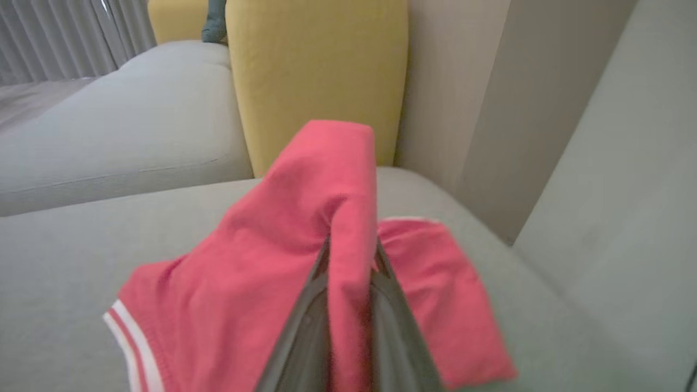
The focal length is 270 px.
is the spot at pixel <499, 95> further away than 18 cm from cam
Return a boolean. true
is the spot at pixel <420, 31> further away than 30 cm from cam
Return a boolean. true
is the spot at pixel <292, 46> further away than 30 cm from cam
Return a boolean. true
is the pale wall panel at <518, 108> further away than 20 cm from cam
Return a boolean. true
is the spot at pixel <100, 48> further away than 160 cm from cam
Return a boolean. true
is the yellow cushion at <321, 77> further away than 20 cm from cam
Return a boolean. true
